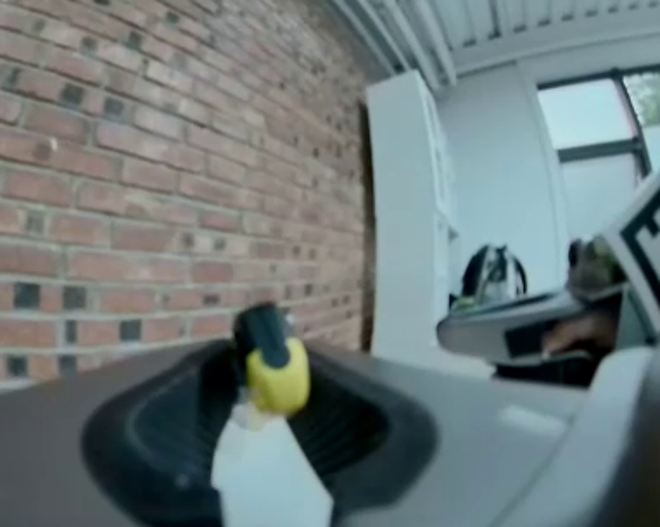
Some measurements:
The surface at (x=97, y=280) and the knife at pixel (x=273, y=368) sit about 42.8 centimetres from each other.
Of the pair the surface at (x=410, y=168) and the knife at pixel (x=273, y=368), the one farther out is the surface at (x=410, y=168).
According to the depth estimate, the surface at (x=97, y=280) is 31.8 centimetres from the camera.
